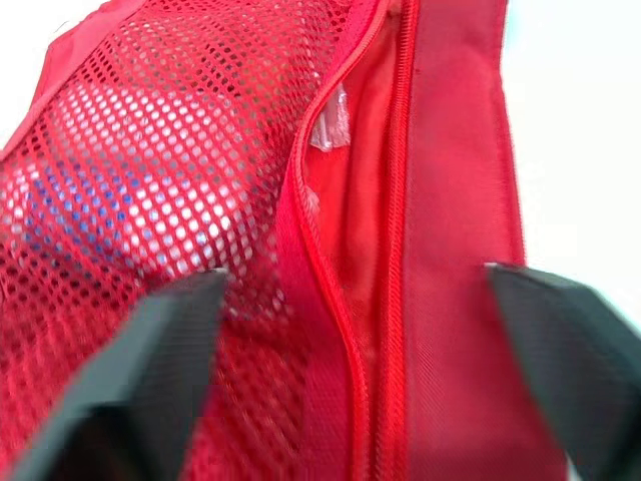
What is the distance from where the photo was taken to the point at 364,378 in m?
0.09

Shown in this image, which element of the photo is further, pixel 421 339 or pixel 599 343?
pixel 421 339

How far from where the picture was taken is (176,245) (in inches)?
4.14

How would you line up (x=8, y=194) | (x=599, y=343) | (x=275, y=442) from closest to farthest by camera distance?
1. (x=599, y=343)
2. (x=275, y=442)
3. (x=8, y=194)

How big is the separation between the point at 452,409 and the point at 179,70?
0.13m

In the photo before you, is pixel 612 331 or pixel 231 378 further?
pixel 231 378

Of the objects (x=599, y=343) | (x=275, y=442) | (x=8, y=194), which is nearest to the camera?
(x=599, y=343)

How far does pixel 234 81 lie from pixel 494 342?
0.351 feet

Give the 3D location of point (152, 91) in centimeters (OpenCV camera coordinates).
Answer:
(-5.5, -4.9, 12.6)

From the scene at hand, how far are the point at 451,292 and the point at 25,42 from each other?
0.23 meters

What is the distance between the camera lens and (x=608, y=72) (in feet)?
0.43

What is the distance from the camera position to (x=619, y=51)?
0.13 metres

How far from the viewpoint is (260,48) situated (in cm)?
13.0

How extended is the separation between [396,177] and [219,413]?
0.251 feet

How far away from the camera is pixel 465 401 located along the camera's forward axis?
0.285 feet

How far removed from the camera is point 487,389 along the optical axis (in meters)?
0.09

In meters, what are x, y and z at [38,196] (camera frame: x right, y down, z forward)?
(-0.084, -0.013, 0.114)

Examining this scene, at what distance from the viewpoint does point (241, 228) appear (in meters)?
0.11

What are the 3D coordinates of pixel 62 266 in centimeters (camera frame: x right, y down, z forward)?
(-7.3, 0.7, 10.9)

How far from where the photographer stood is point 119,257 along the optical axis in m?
0.11

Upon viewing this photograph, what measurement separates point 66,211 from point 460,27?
141 mm

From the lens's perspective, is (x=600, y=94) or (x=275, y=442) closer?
(x=275, y=442)

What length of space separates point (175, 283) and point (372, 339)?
4.8cm
